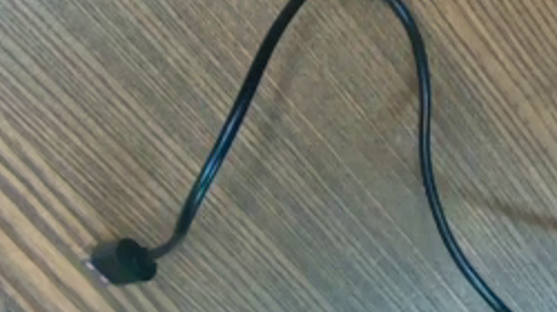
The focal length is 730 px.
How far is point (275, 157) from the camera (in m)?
0.230
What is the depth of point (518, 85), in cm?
24.4
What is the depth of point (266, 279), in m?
0.237
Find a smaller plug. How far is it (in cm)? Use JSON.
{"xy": [123, 261], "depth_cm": 22.4}
